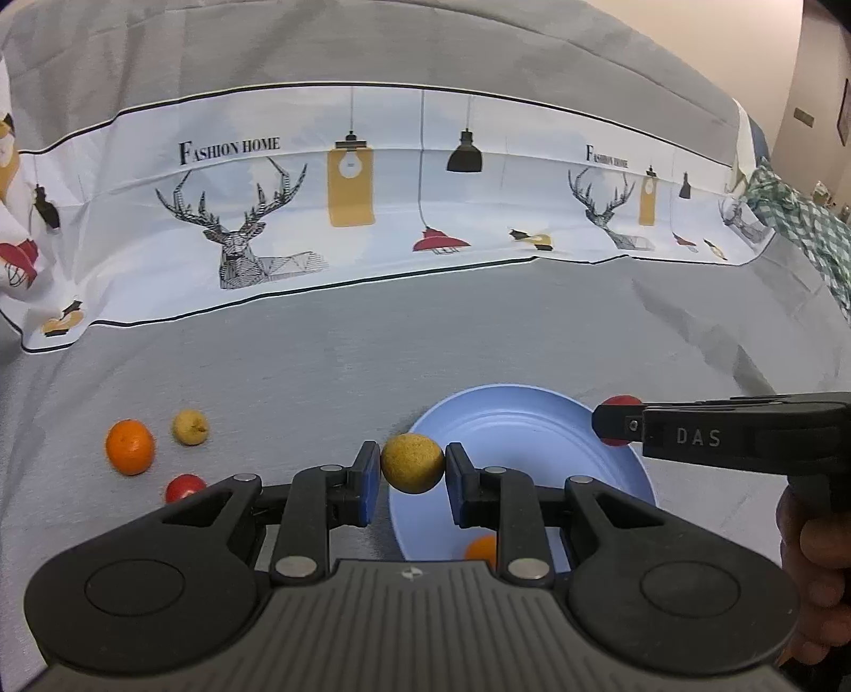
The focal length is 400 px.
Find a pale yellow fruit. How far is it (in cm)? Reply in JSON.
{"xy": [412, 460], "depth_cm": 13.8}
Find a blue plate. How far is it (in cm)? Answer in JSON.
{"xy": [533, 431], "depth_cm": 30.7}
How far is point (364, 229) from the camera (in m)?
0.50
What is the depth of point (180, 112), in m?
0.33
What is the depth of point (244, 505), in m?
0.08
